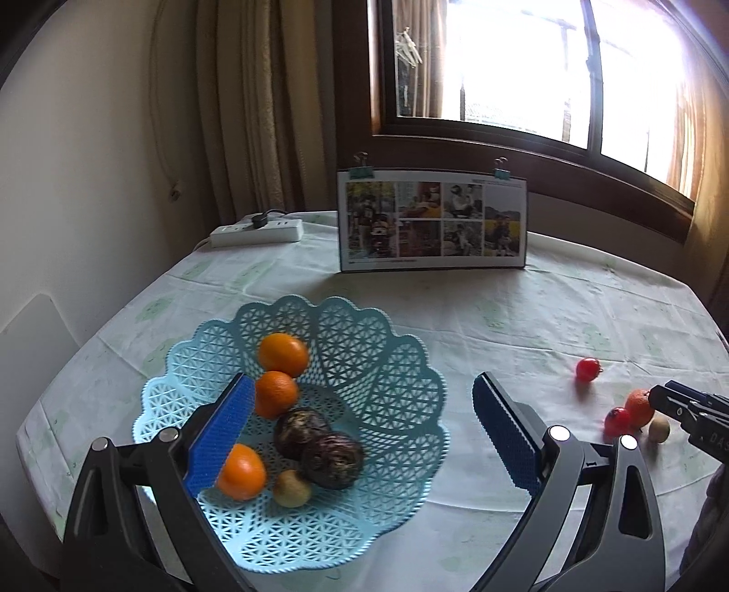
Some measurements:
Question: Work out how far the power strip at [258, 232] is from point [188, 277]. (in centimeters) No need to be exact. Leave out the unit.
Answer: 15

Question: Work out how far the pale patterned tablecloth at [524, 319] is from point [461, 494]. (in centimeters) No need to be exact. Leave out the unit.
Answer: 22

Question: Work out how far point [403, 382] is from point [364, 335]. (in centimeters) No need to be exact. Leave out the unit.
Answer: 5

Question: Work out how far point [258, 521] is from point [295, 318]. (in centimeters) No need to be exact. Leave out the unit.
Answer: 17

